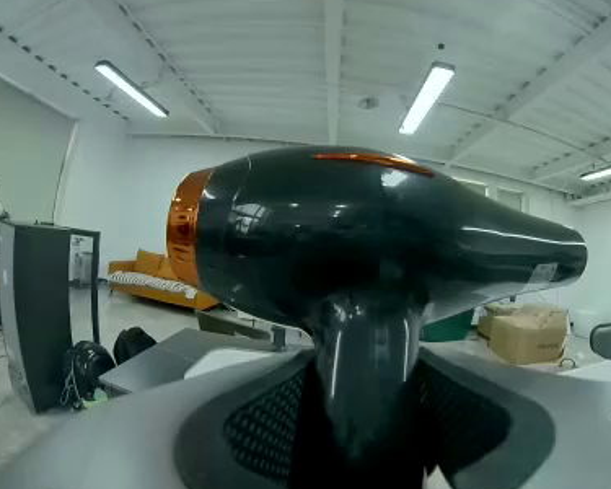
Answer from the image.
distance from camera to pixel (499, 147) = 2.705 m
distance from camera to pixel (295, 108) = 2.906 m
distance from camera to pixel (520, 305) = 2.517 m
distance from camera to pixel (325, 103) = 2.685 m
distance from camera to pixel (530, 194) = 3.251 m
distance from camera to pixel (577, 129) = 1.635 m
